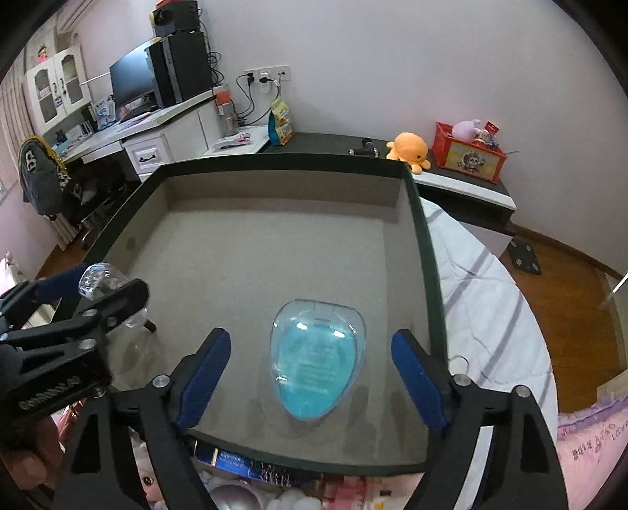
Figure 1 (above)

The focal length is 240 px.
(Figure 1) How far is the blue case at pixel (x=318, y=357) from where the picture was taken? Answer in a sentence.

The distance from the camera to the blue case at pixel (x=318, y=357) is 5.5 in.

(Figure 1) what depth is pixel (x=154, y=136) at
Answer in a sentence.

The photo places pixel (x=154, y=136) at a depth of 28.9 in.

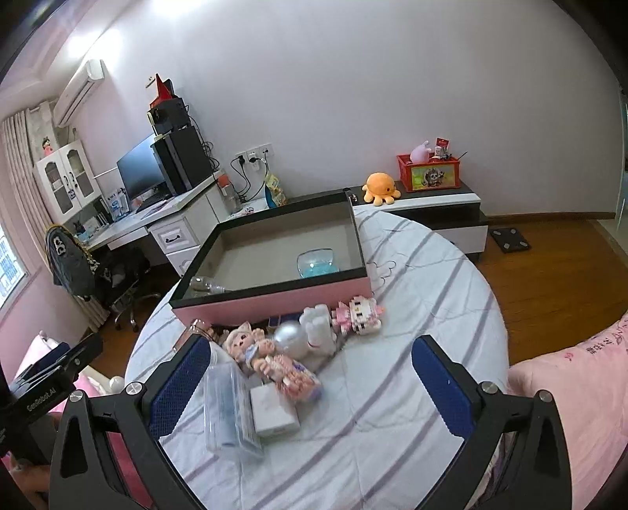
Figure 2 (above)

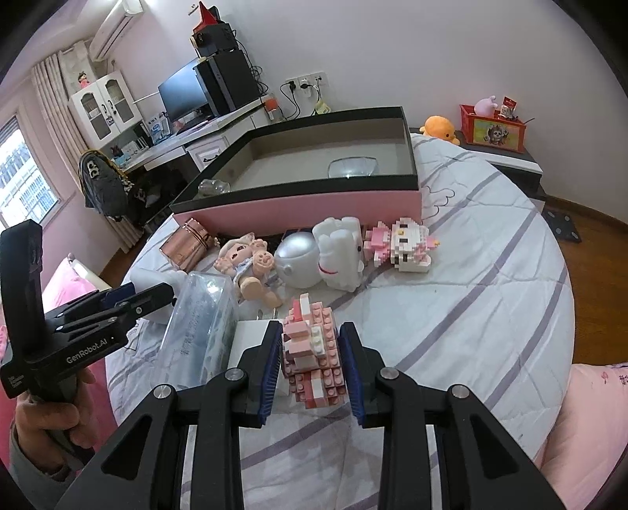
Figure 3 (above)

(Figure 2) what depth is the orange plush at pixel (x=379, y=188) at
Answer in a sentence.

From where the picture was taken, the orange plush at pixel (x=379, y=188) is about 43.9 in away.

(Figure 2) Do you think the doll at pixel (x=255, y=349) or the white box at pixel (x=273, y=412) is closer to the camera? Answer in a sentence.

Between the doll at pixel (x=255, y=349) and the white box at pixel (x=273, y=412), the one that comes first in depth is the white box.

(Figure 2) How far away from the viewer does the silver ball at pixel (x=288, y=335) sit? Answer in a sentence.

Relative to the camera, the silver ball at pixel (x=288, y=335) sits at a depth of 9.5 in.

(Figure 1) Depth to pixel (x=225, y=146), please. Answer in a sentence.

The range from the camera to pixel (x=225, y=146) is 39.9 in.

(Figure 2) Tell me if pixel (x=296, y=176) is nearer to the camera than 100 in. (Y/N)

Y.

